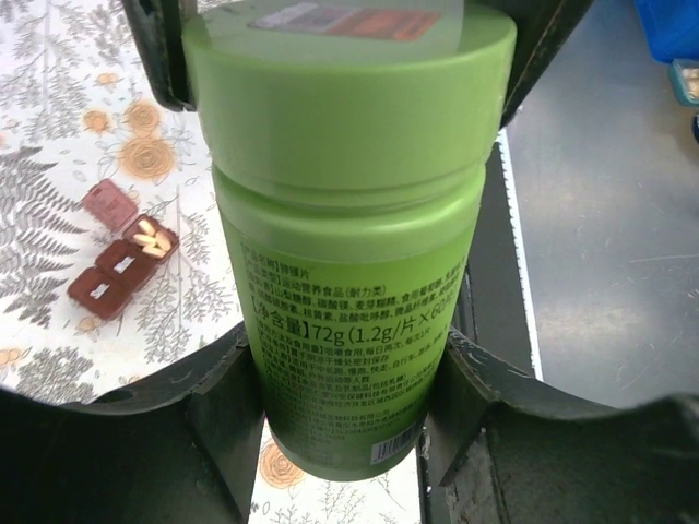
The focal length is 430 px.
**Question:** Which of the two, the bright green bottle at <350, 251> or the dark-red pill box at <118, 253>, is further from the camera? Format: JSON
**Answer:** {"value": "dark-red pill box"}

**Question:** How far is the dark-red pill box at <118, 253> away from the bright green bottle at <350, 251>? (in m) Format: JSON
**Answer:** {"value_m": 0.325}

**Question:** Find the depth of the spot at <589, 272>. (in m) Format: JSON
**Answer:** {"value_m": 0.461}

